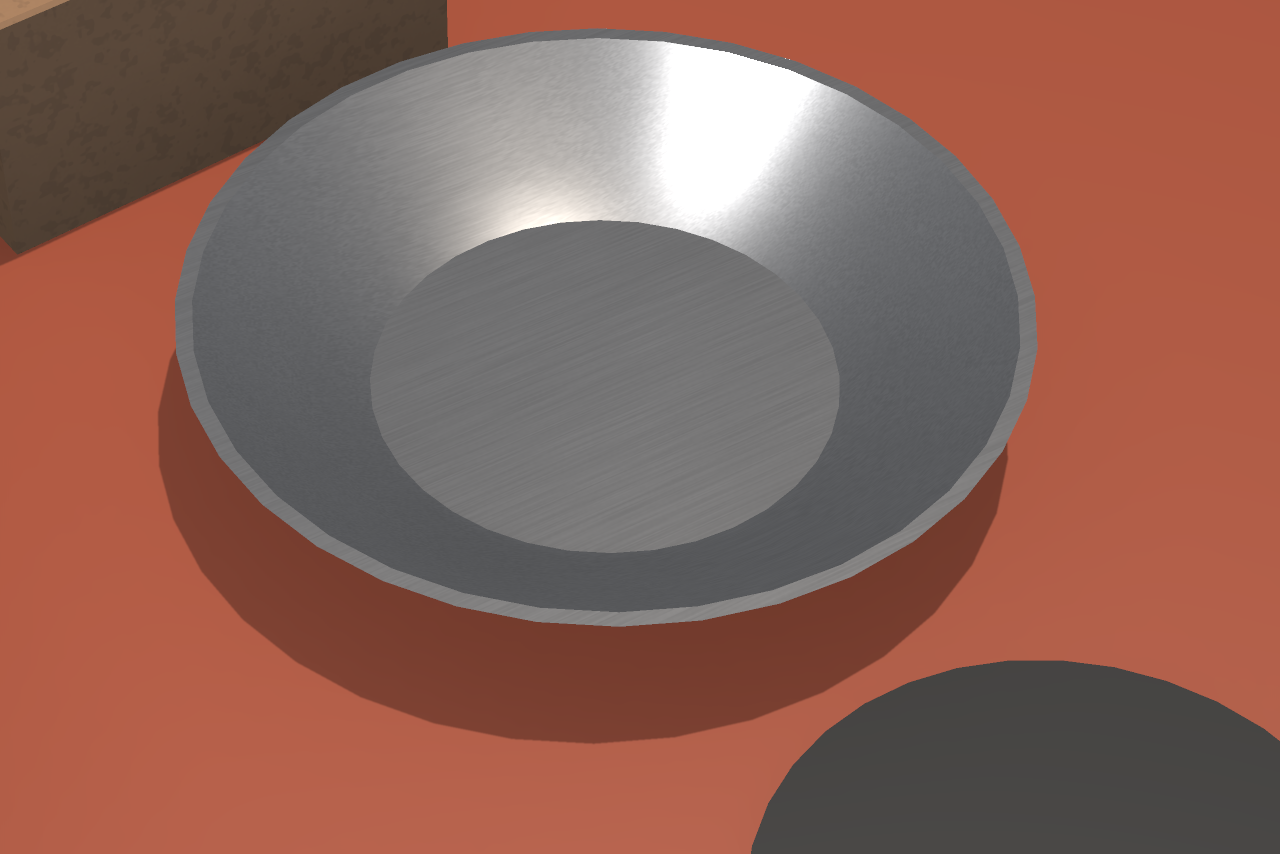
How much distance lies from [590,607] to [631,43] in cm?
14.2

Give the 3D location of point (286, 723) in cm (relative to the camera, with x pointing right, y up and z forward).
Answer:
(-5.8, -4.8, 50.3)

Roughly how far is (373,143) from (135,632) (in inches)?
4.41

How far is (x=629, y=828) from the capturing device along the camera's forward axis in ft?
1.61

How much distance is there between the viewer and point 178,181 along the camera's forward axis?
0.59 m

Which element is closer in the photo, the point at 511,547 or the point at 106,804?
the point at 106,804

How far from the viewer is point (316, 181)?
1.865 feet

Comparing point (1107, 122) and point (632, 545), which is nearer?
point (632, 545)

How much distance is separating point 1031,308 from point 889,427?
0.107 feet

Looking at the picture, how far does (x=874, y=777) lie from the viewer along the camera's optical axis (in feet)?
1.62

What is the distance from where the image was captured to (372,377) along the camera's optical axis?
0.55m

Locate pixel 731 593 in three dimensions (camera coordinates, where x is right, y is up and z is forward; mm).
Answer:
(15, -27, 496)

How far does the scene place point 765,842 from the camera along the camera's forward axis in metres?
0.48

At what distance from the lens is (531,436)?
54.4 cm

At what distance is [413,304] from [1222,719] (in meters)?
0.17

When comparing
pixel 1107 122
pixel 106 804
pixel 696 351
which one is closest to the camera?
pixel 106 804

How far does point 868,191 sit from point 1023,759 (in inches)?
4.94

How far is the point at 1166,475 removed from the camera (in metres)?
0.55

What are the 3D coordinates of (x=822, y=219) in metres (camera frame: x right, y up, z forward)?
(0.034, 0.039, 0.576)

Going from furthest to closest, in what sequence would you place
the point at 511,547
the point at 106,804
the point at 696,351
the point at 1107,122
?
the point at 1107,122 > the point at 696,351 > the point at 511,547 > the point at 106,804

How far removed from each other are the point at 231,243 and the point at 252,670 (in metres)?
0.08

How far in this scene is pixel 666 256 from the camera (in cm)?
57.7

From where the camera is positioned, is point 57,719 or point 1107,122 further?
point 1107,122
